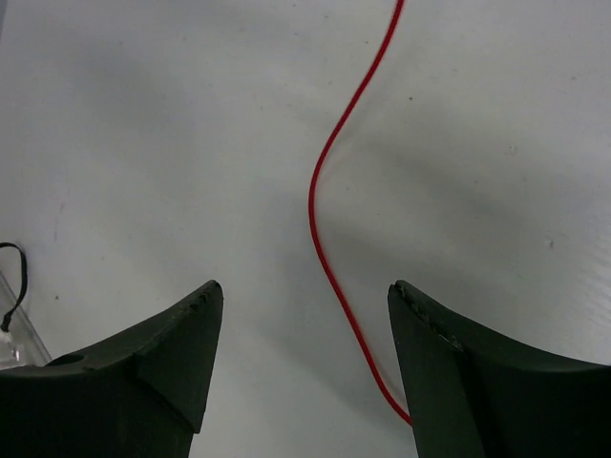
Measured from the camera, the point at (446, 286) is 7 inches away.
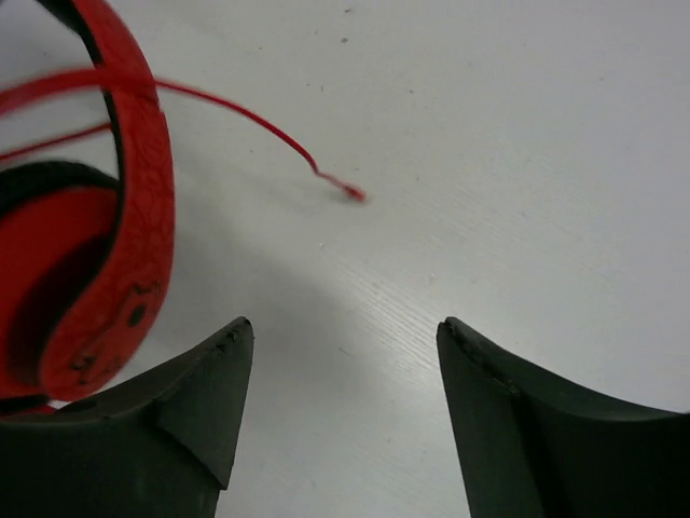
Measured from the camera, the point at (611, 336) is 13 inches away.
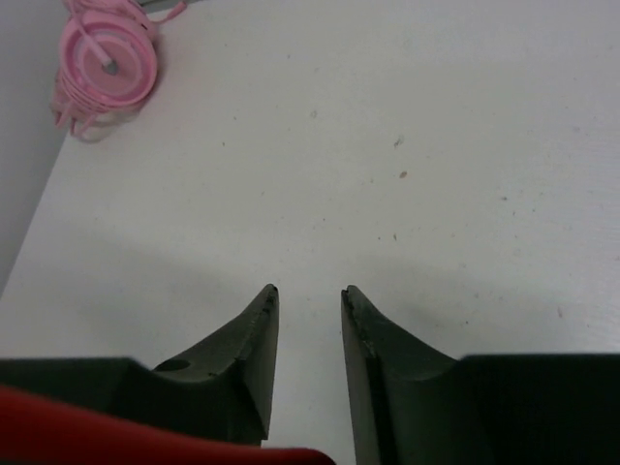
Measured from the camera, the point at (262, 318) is 4 inches away.
